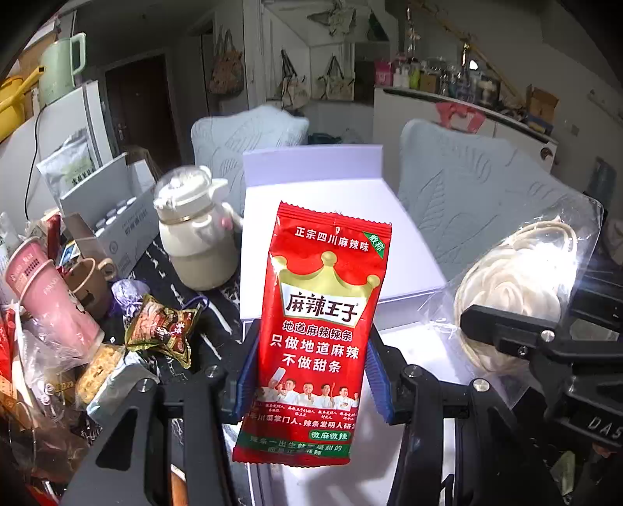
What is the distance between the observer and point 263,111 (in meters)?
0.458

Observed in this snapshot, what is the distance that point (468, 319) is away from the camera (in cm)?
9.4

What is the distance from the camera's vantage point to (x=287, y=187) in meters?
0.346

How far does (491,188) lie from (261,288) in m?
0.444

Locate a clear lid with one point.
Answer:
(176,186)

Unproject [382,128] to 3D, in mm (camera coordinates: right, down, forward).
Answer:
(473, -882, 1332)

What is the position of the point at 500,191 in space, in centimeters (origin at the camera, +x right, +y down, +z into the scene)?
(36.4, -13.8, 33.6)

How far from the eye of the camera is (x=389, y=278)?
0.243m

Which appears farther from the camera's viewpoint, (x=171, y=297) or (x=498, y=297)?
(x=171, y=297)

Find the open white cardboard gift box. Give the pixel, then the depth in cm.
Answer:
(409, 269), 25.0 cm

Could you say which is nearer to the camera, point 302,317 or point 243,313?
point 302,317

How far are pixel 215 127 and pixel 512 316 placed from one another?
682mm

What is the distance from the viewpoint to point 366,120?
165.7 cm

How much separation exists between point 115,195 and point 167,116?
334.2 cm

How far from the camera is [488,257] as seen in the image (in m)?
0.098

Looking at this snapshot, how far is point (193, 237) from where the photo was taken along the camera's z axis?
25.1 centimetres

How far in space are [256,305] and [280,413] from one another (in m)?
0.144

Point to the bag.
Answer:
[518,280]

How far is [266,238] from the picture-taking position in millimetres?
277
